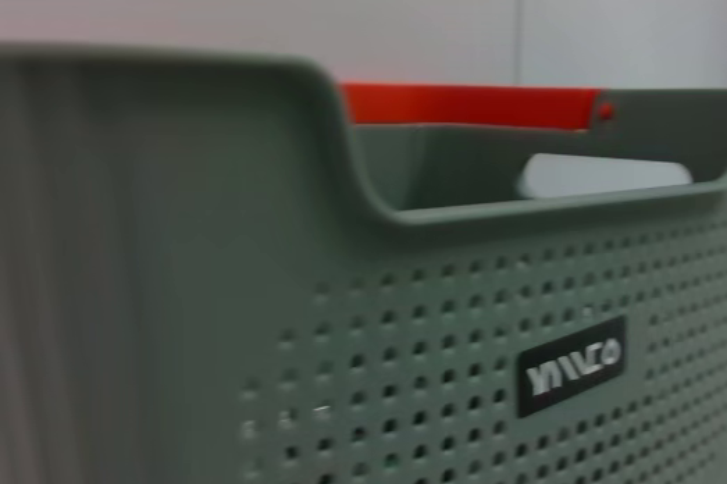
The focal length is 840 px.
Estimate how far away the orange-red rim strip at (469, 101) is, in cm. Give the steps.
True size ~ 2.3 cm
Edge pixels: (469, 124), (470, 85)
Size in the image = sqrt((470 - 469)**2 + (124 - 85)**2) = 39 px
Distance from the camera = focal length * true size / size in the image = 840 * 2.3 / 39 = 49.5 cm
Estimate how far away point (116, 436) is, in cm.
18.2
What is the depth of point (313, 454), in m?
0.214
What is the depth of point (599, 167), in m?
0.689
